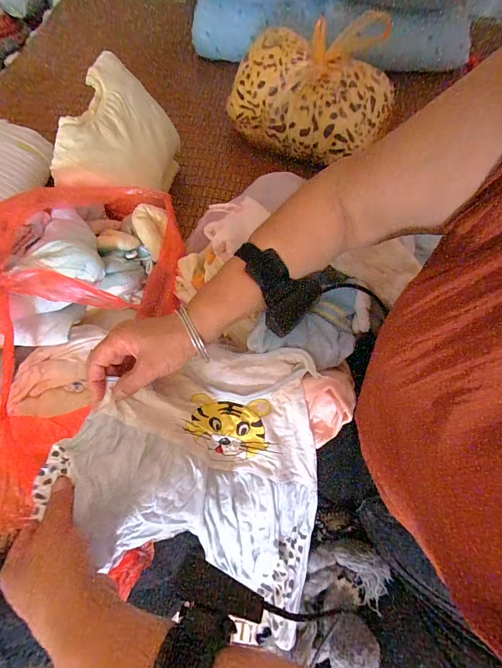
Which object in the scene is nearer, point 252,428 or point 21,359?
point 252,428

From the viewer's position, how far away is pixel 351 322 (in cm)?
41.4

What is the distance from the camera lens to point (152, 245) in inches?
19.79

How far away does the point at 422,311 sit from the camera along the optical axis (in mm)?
252

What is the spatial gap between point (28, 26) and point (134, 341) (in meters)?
1.80

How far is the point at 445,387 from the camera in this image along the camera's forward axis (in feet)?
0.72

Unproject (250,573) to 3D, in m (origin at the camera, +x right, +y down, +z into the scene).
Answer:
(0.000, 0.303, 0.421)

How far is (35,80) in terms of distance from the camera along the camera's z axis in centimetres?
115.9

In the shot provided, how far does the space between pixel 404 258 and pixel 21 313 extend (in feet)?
1.71

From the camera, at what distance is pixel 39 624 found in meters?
0.24

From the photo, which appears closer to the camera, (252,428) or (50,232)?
(252,428)

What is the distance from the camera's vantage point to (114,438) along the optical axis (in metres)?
0.34

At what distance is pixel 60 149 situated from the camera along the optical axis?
1.652 ft

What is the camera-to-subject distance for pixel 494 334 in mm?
198

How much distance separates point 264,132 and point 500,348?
2.423ft

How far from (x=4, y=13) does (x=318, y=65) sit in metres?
1.48

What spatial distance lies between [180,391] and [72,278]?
0.20 m

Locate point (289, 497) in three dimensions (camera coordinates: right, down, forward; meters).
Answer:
(0.047, 0.199, 0.401)

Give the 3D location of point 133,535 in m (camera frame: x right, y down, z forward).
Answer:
(-0.117, 0.201, 0.332)

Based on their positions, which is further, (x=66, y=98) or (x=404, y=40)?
(x=66, y=98)

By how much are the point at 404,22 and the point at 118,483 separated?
37.13 inches

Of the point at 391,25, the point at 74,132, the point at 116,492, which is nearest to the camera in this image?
the point at 116,492

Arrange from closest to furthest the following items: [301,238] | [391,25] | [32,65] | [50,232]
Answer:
[301,238] → [50,232] → [391,25] → [32,65]
